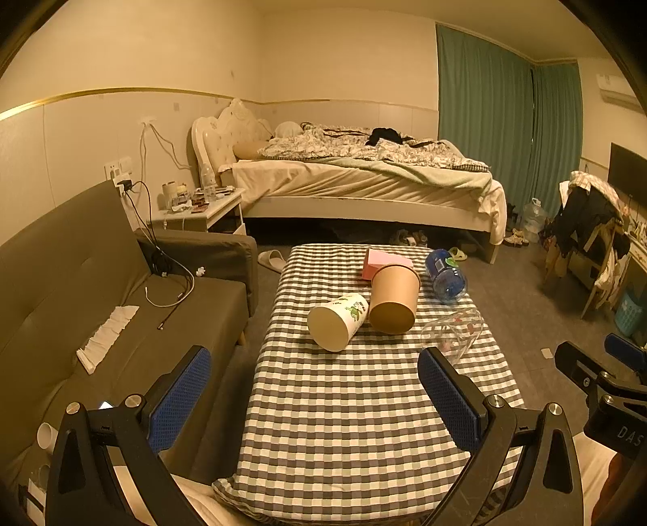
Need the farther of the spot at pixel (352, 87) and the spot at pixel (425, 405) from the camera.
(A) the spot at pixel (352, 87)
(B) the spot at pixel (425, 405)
(A)

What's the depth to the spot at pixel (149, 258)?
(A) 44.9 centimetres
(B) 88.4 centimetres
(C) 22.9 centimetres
(B)

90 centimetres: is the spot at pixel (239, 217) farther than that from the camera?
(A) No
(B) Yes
(B)

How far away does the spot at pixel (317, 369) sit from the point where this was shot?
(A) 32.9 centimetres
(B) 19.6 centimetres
(A)

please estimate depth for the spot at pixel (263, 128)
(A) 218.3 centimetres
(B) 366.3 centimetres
(A)

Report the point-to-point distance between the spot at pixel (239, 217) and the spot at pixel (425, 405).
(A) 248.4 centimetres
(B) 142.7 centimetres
(B)

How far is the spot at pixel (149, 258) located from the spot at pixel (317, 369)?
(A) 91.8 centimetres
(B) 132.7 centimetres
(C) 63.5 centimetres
(A)

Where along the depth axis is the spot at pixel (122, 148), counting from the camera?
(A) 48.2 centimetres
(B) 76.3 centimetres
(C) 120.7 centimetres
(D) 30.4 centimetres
(B)

